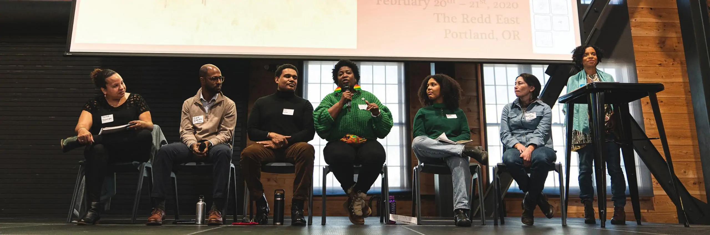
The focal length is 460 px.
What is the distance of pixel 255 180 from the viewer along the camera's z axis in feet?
8.18

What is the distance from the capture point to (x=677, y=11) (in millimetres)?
4375

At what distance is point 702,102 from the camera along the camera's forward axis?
3.10 metres

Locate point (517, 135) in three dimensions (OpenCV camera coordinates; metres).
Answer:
(0.97, 0.11, 2.74)

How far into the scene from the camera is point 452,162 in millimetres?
2490

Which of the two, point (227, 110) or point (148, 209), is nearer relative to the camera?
point (227, 110)

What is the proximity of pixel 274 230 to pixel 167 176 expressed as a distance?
97 cm

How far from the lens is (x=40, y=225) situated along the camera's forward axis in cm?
217

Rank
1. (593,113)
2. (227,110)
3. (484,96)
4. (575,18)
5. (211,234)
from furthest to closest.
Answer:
(484,96), (575,18), (227,110), (593,113), (211,234)

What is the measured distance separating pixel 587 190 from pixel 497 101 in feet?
7.96

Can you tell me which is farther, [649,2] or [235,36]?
[649,2]

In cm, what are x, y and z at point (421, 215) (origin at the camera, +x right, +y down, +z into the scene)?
(69, 101, 477)

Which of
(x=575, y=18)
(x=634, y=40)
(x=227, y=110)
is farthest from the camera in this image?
(x=634, y=40)

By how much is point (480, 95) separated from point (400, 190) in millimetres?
1352

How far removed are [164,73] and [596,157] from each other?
13.1 feet

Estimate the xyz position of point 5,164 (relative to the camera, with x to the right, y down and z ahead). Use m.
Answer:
(-3.32, 0.44, 4.36)

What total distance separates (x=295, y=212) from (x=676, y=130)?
3.58 metres

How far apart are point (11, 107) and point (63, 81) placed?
0.52m

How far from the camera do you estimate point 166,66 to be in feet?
15.4

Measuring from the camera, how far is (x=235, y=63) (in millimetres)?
4801

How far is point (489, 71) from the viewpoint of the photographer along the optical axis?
5.11m

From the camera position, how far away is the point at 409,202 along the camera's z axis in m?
4.78
